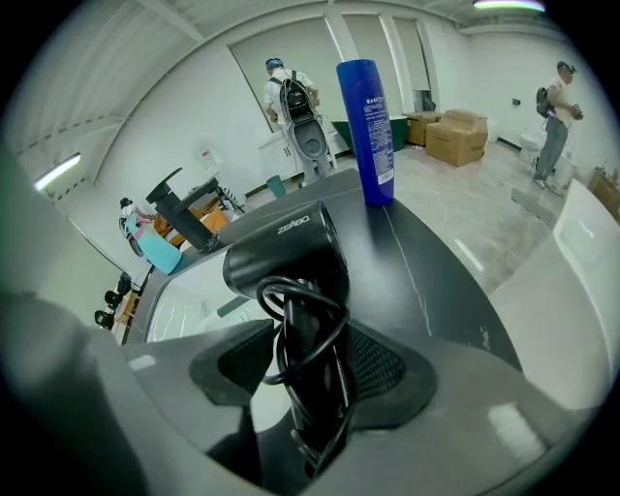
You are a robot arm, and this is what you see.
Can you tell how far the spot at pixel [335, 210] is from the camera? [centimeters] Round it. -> 24 centimeters
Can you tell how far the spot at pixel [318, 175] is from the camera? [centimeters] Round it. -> 208 centimeters
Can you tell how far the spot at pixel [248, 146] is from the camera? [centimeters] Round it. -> 222 centimeters
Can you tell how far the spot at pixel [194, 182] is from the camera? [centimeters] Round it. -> 235 centimeters
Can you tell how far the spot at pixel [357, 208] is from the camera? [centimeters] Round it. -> 22 centimeters
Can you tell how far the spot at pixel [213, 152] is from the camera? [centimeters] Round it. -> 211 centimeters
